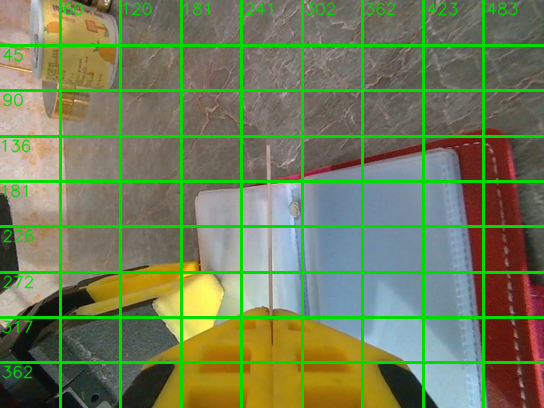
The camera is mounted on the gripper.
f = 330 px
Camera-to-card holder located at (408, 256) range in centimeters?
about 10.1 centimeters
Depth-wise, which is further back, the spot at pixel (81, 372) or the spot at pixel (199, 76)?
the spot at pixel (199, 76)
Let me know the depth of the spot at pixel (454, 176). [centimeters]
about 9.1 centimeters
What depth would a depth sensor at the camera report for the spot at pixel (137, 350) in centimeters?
about 13.5 centimeters
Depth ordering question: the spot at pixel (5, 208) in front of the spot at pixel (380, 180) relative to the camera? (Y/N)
N
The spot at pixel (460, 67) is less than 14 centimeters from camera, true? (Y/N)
Y
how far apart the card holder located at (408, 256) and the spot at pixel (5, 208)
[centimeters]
about 17.8 centimeters
